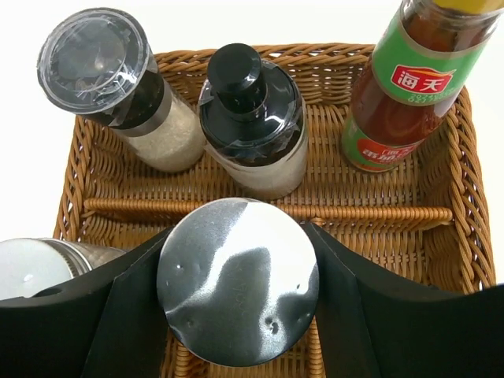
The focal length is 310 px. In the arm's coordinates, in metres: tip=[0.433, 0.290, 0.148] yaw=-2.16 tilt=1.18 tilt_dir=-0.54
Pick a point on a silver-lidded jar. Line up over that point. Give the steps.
Silver-lidded jar: at (238, 298)
Going straight down, the gripper lands at: (242, 232)
Error right in the picture ≈ 0.006 m
Error up in the picture ≈ -0.029 m
Picture right, in the arm's axes = (cos(yaw), sin(yaw)) = (cos(-2.16), sin(-2.16)) = (-0.556, -0.831)
Picture up, in the arm's axes = (-sin(yaw), cos(yaw)) = (0.831, -0.556)
Move = error right · picture right + error up · picture up = 0.006 · (-0.556, -0.831) + (-0.029) · (0.831, -0.556) = (-0.027, 0.011) m
Target = tip + move = (0.433, 0.290) + (-0.027, 0.011) = (0.406, 0.301) m
Length of the move = √((-0.027)² + 0.011²) = 0.029 m
Lined up before moving (within 0.02 m)? 0.029 ≥ 0.02, so no
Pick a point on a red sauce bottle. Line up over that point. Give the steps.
Red sauce bottle: at (397, 94)
Going straight down, the gripper lands at: (242, 232)
Error right in the picture ≈ 0.073 m
Error up in the picture ≈ 0.056 m
Picture right, in the arm's axes = (cos(yaw), sin(yaw)) = (cos(-2.16), sin(-2.16)) = (-0.556, -0.831)
Picture up, in the arm's axes = (-sin(yaw), cos(yaw)) = (0.831, -0.556)
Move = error right · picture right + error up · picture up = 0.073 · (-0.556, -0.831) + 0.056 · (0.831, -0.556) = (0.006, -0.092) m
Target = tip + move = (0.433, 0.290) + (0.006, -0.092) = (0.439, 0.198) m
Length of the move = √(0.006² + (-0.092)²) = 0.092 m
Lined up before moving (within 0.02 m)? 0.092 ≥ 0.02, so no
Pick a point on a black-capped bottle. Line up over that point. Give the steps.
Black-capped bottle: at (253, 117)
Going straight down, the gripper lands at: (242, 232)
Error right in the picture ≈ 0.007 m
Error up in the picture ≈ 0.058 m
Picture right, in the arm's axes = (cos(yaw), sin(yaw)) = (cos(-2.16), sin(-2.16)) = (-0.556, -0.831)
Picture up, in the arm's axes = (-sin(yaw), cos(yaw)) = (0.831, -0.556)
Move = error right · picture right + error up · picture up = 0.007 · (-0.556, -0.831) + 0.058 · (0.831, -0.556) = (0.044, -0.038) m
Target = tip + move = (0.433, 0.290) + (0.044, -0.038) = (0.477, 0.252) m
Length of the move = √(0.044² + (-0.038)²) = 0.058 m
Lined up before moving (within 0.02 m)? 0.058 ≥ 0.02, so no
